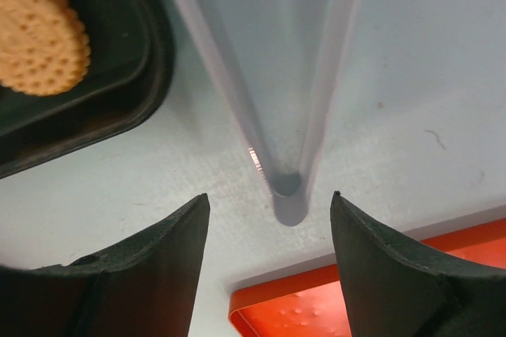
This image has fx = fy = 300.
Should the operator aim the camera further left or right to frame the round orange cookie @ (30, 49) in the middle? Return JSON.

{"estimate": "left"}

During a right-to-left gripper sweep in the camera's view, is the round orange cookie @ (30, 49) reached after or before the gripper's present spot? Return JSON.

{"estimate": "after"}

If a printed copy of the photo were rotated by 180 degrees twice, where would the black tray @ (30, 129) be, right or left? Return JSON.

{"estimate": "left"}

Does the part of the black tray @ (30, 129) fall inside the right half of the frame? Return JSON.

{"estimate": "no"}

